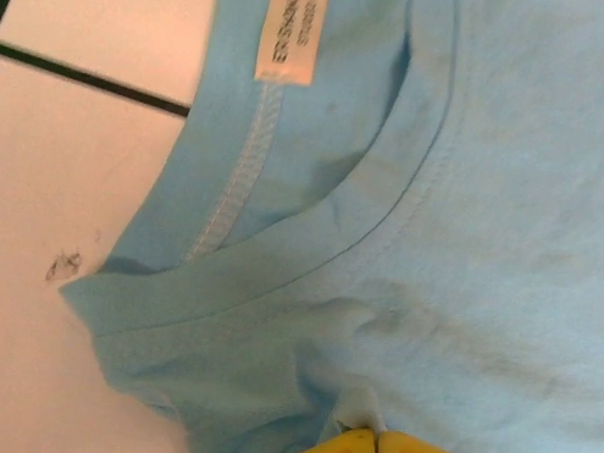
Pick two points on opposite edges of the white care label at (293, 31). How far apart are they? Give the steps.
Actual span ≈ 1.7 cm
Edge pixels: (264, 26), (320, 37)
Span in the image = √((320 - 264)² + (37 - 26)²) = 57 px
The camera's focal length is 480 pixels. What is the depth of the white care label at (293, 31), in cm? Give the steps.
Depth = focal length × actual span / span in the image = 480 × 1.7 / 57 = 14.3 cm
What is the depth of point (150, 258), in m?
0.126
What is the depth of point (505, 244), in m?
0.149
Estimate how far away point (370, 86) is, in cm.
14.6
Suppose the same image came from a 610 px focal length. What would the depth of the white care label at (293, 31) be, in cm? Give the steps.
Depth = focal length × actual span / span in the image = 610 × 1.7 / 57 = 18.2 cm
